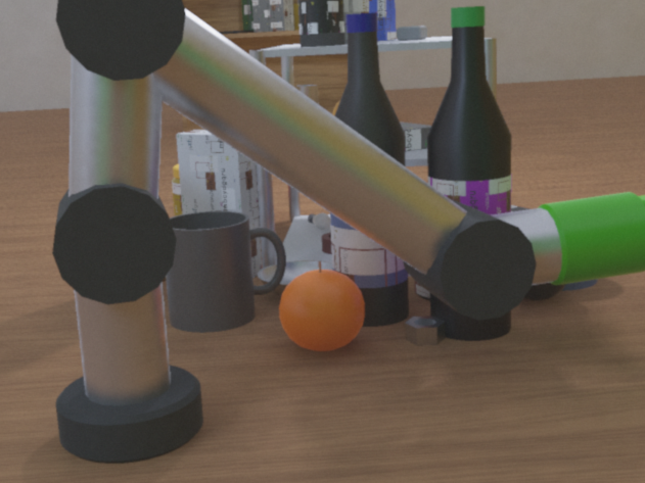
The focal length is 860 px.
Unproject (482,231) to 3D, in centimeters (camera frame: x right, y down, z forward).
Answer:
(12.3, -0.8, 66.5)

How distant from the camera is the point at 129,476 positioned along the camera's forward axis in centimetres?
57.9

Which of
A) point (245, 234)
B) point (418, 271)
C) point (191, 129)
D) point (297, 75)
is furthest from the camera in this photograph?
point (297, 75)

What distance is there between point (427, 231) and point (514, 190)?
2.871ft

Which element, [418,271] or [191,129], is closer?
[418,271]

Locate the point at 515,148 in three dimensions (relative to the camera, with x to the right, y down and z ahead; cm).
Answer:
(44.4, -21.4, 198.4)

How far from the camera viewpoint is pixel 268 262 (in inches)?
39.85

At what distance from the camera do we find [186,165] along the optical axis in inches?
40.28

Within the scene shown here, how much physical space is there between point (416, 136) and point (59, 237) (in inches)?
22.89

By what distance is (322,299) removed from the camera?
29.70 inches

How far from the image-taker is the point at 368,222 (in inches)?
25.69

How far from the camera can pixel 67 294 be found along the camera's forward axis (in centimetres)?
99.9

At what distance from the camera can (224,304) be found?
849 mm

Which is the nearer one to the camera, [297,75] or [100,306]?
[100,306]

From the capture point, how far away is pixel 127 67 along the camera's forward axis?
543mm

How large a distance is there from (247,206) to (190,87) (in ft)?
1.440

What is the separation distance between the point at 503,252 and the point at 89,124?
328mm
